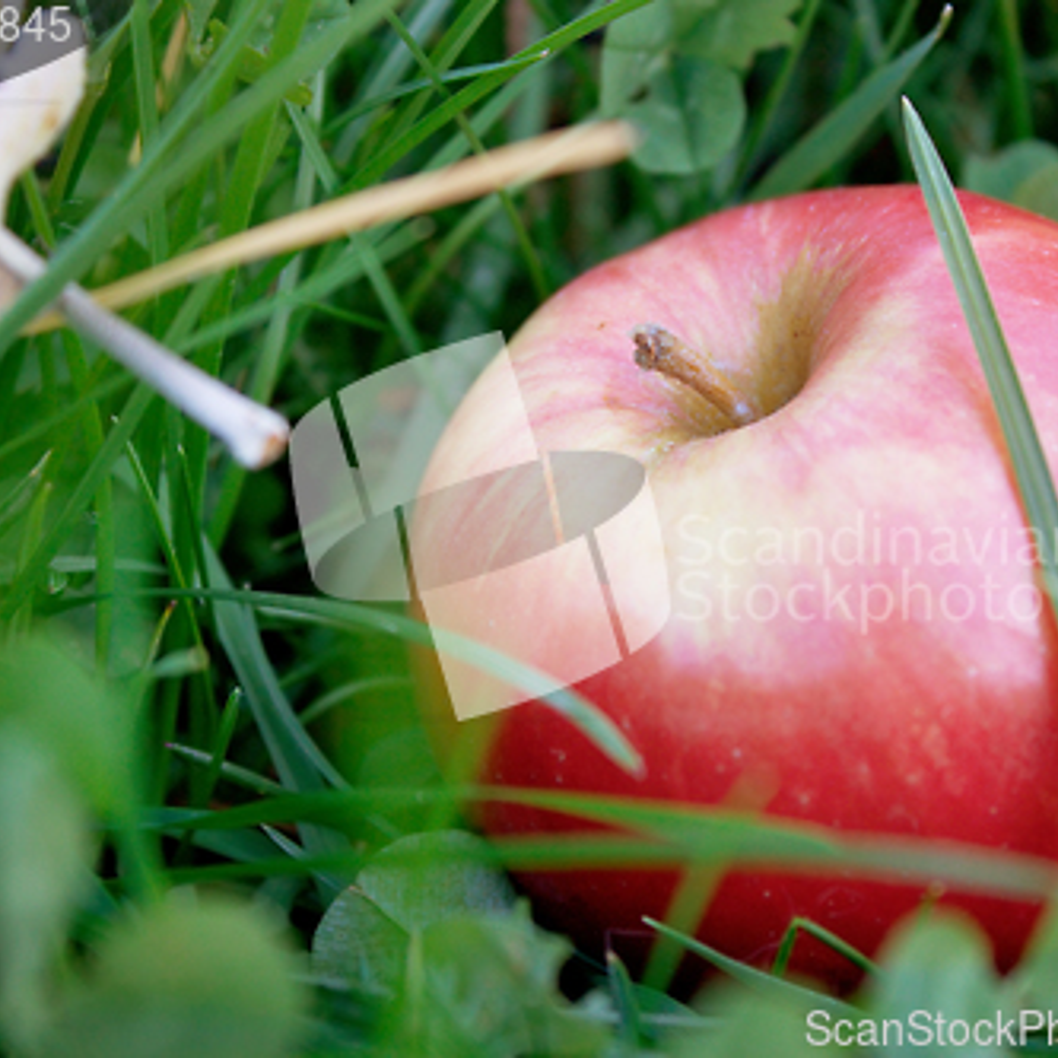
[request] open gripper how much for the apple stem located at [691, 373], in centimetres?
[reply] 0.3 centimetres
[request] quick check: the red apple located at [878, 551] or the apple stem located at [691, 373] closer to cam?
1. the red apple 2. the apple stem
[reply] 1
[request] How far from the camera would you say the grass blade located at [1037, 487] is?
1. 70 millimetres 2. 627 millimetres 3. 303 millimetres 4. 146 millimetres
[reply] 4
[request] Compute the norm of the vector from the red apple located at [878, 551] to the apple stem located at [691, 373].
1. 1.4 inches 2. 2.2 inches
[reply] 1
